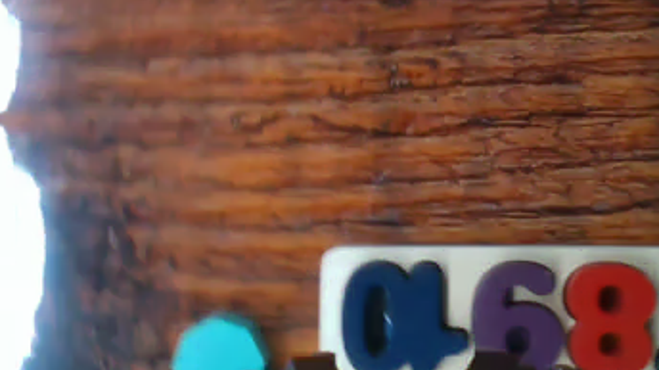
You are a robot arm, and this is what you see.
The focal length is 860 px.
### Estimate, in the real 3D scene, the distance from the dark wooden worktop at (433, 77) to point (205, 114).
3.9 in

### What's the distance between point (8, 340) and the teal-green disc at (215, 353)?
3.6 in

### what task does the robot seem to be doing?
It looks like it's handling a puzzle with coloured number shapes, though the exact step isn't clear.

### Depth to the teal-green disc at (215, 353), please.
14.6 in

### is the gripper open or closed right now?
can't tell from this view

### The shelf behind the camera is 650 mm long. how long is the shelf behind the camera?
650 mm

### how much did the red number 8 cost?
The photo can't show what it cost, so I can't tell.

